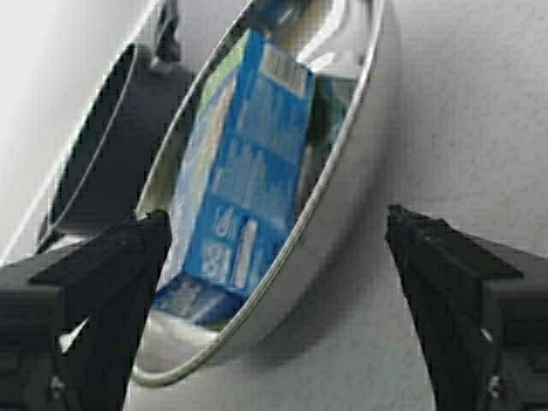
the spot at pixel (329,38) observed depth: 36.5 centimeters.
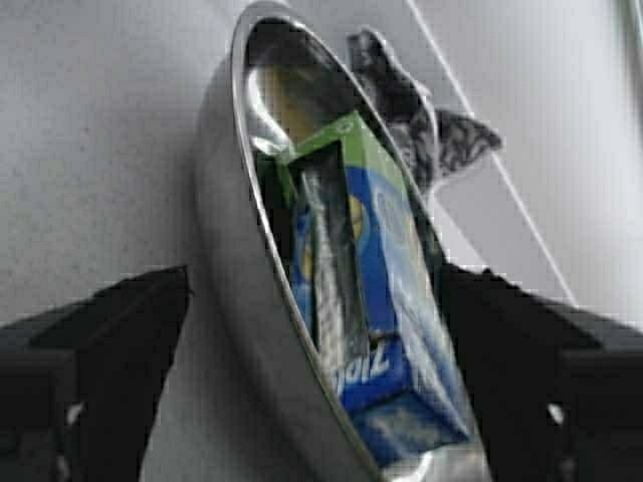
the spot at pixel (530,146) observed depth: 82.8 centimeters.
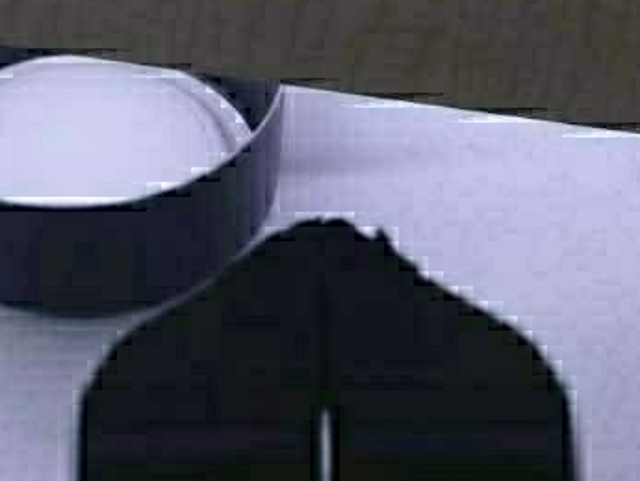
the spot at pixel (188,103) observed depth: 79.8 centimeters.
